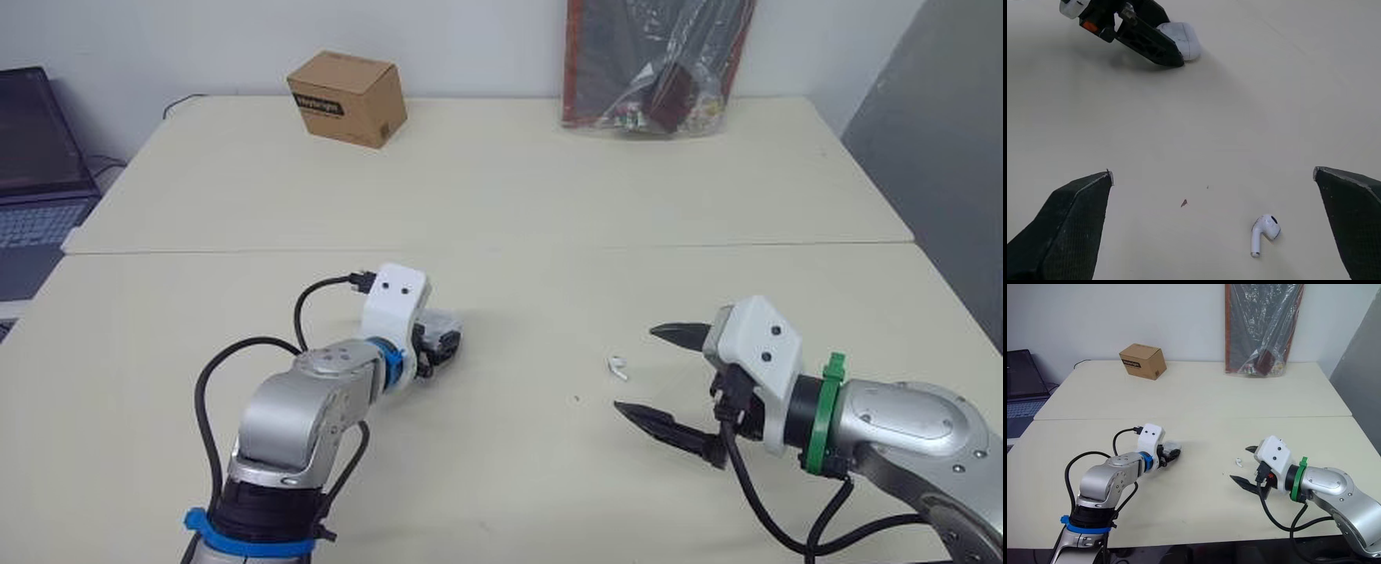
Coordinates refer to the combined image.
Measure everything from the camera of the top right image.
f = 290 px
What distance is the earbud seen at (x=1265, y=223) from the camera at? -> 20.8 centimeters from the camera.
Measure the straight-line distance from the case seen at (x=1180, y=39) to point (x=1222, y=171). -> It's about 16.1 centimeters.
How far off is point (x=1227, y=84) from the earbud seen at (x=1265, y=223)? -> Roughly 16.2 centimeters in a straight line.
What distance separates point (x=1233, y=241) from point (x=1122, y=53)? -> About 23.4 centimeters apart.
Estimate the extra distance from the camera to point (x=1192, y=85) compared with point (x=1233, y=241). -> Point (x=1192, y=85) is farther by 10.6 centimeters.
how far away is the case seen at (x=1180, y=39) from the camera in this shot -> It's 32.0 centimeters away.
